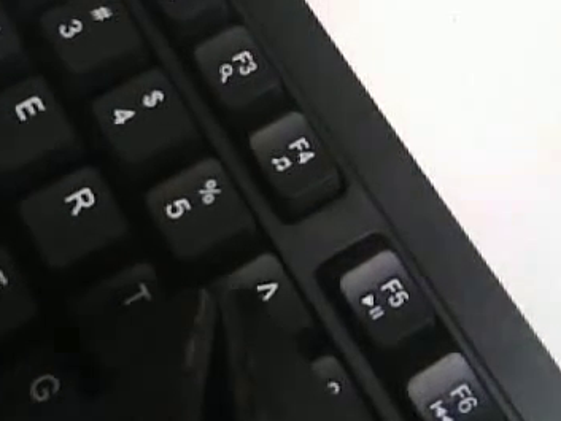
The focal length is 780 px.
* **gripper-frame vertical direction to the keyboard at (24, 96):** Up
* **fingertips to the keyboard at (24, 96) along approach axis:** 1.3 in
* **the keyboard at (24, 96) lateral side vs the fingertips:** Left
